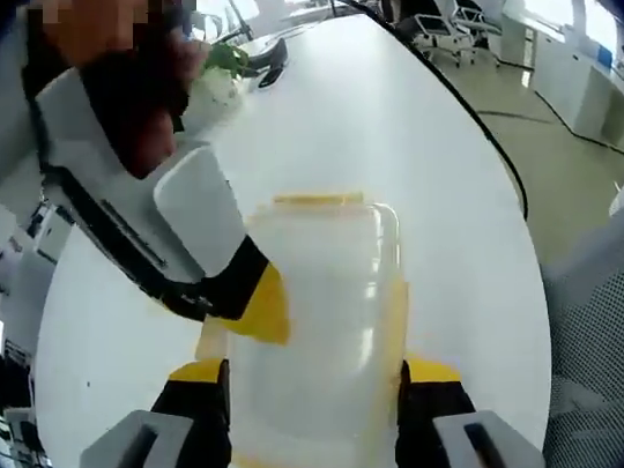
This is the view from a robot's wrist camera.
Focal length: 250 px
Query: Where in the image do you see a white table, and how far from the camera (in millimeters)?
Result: column 354, row 118, 336 mm
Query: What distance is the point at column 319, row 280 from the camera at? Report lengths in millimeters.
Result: 212 mm.
